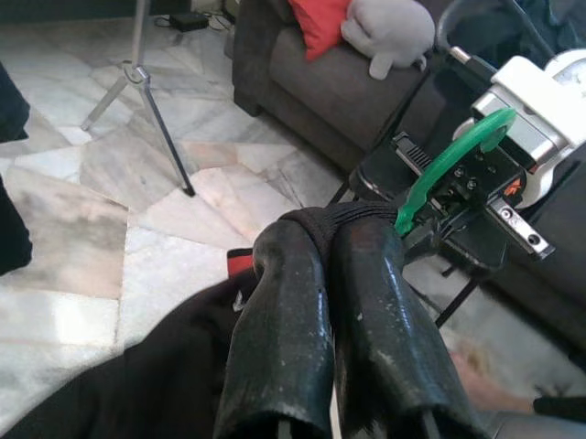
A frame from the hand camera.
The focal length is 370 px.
How much distance separates the camera from point (238, 129) in inches? Answer: Roughly 55.0 inches.
What's the depth to point (388, 65) in inches? Answer: The depth is 44.3 inches.
Need the closer of point (390, 63) and point (298, 309) to the camera. Answer: I'd say point (298, 309).
Along the viewing direction, how far away is point (94, 227) in inches? Answer: About 37.1 inches from the camera.
How far into the scene is point (78, 120), counting from the camera in inches? Answer: 46.3 inches.
What is the distance between the camera and point (8, 350) in inches? Answer: 28.1 inches, roughly.
Based on this photo, what's the distance between point (298, 309) and point (238, 129) in inches? Answer: approx 55.2 inches
